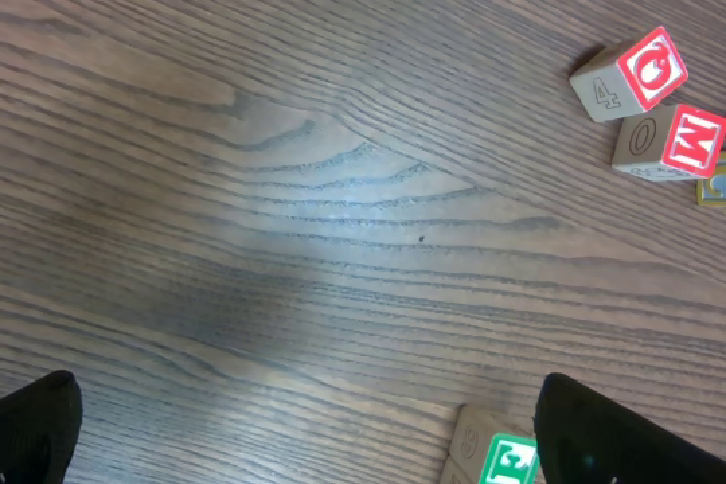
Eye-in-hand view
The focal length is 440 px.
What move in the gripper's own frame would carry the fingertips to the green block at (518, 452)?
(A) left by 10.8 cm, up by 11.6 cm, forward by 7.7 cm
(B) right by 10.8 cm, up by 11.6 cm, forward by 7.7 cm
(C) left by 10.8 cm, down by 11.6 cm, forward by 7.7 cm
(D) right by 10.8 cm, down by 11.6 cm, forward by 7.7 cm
D
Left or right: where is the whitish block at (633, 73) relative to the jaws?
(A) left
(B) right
B
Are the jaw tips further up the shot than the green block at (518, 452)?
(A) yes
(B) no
A
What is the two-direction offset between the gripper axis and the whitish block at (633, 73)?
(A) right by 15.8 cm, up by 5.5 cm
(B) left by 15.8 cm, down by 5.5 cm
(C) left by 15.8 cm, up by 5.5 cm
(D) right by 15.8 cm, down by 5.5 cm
A
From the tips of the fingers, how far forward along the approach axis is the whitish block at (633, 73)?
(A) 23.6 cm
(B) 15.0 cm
B
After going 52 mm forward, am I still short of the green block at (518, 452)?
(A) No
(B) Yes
B
